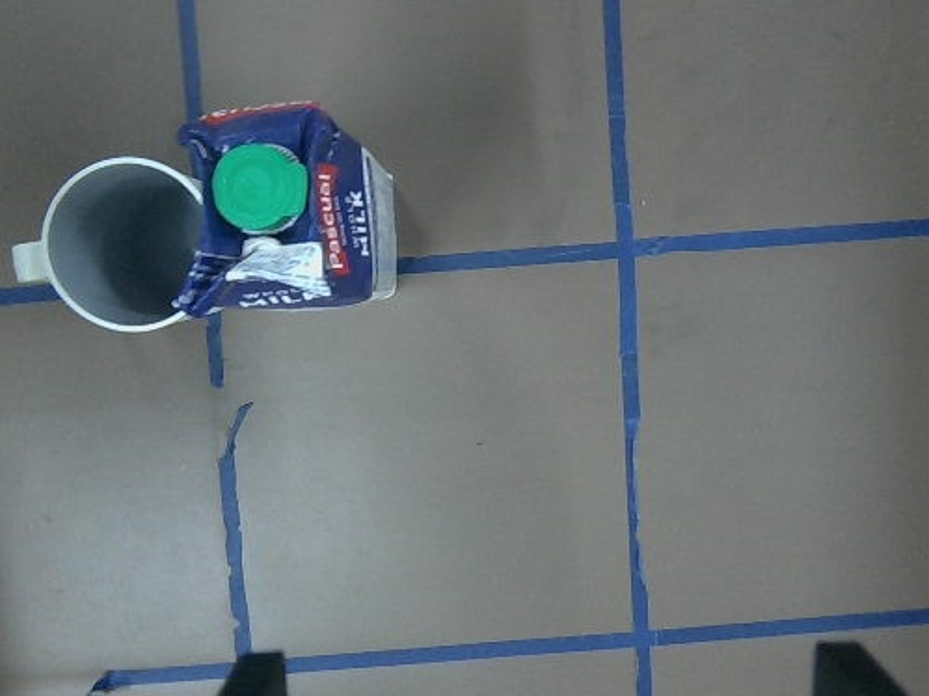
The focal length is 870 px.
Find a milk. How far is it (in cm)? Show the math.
Pixel: (282, 214)
Opposite edges: (277, 107), (288, 310)
Apparent span = √((288 - 277)² + (310 - 107)²) = 203 px
Actual span ≈ 7.6 cm
Distance = focal length × actual span / apparent span = 870 × 7.6 / 203 = 32.6 cm
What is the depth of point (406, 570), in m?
0.528
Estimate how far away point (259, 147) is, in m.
0.308
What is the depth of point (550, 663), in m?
0.536
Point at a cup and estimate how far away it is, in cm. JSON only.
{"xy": [114, 246], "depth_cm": 47.6}
